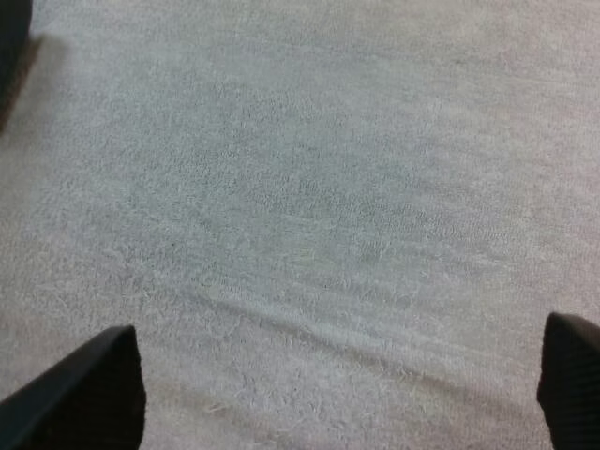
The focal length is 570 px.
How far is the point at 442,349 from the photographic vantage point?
1.287ft

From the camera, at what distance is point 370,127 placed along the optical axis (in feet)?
1.54

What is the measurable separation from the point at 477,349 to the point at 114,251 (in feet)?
0.93

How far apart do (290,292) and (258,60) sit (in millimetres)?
221

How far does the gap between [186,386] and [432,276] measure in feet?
0.63

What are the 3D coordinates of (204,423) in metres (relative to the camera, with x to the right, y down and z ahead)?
(-0.070, 0.130, 0.394)

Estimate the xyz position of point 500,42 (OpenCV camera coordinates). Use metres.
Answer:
(0.162, -0.160, 0.482)

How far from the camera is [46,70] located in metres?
0.55

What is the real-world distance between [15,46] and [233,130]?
23.1cm

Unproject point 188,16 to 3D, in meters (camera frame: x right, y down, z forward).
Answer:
(-0.112, -0.207, 0.546)

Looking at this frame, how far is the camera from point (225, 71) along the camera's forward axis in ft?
1.69

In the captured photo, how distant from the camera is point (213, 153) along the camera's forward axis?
483 millimetres

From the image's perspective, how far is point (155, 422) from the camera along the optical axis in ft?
1.31

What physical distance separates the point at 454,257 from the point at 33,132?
0.38m

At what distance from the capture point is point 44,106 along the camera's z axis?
0.53 metres

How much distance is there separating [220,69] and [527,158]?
27.3 centimetres

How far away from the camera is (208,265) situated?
442mm

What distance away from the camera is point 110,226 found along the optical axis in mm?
468
